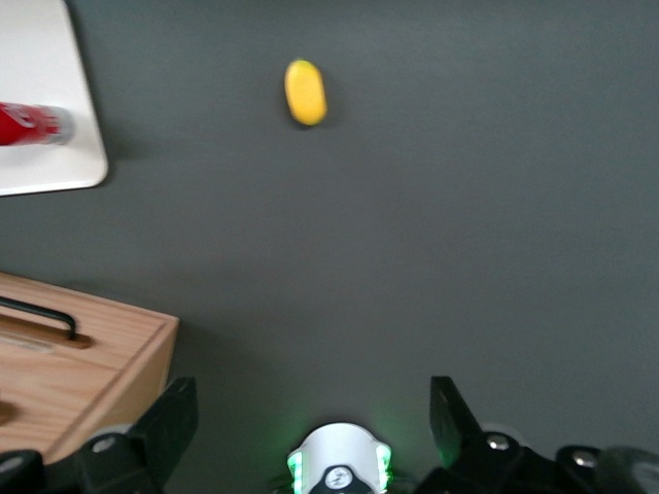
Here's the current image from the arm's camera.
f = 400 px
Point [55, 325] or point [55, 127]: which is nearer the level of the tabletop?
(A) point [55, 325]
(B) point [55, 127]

(B) point [55, 127]

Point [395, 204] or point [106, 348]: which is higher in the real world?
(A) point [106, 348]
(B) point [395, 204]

(A) point [106, 348]

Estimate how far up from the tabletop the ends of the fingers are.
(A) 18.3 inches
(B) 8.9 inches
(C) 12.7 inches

(A) 18.3 inches

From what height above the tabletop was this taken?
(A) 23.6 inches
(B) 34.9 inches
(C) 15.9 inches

(A) 23.6 inches

